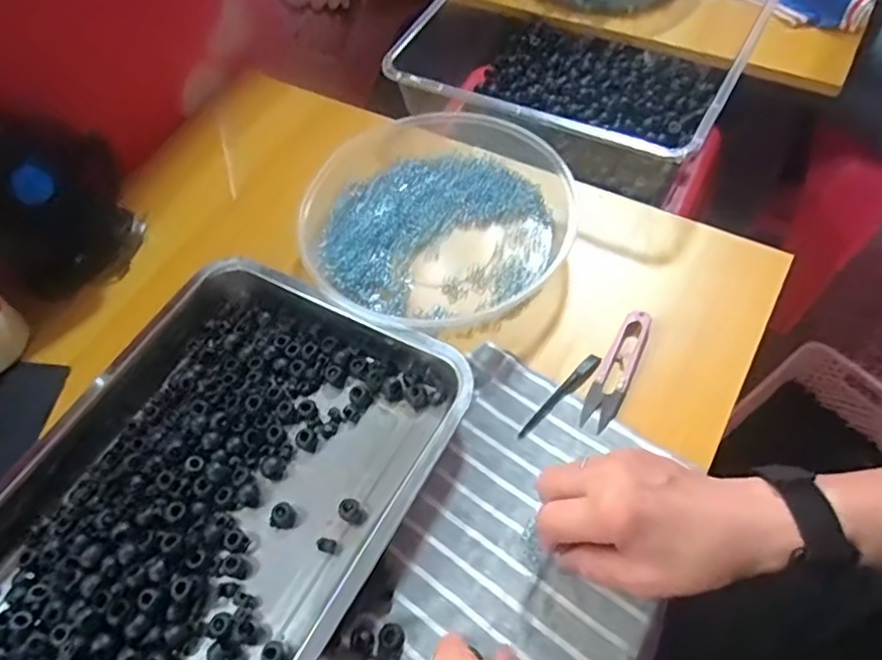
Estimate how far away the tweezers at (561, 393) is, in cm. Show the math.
Edges: (597, 356), (521, 438)
Actual span across the line of sight ≈ 8.2 cm
Apparent span = √((597 - 521)² + (438 - 356)²) = 112 px
Focal length ≈ 630 px
Distance from the camera = focal length · actual span / apparent span = 630 · 8.2 / 112 = 46.1 cm
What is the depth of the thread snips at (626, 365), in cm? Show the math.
Edges: (647, 313), (597, 434)
Actual span across the line of sight ≈ 9.7 cm
Apparent span = √((647 - 597)² + (434 - 313)²) = 131 px
Distance from the camera = focal length · actual span / apparent span = 630 · 9.7 / 131 = 46.6 cm
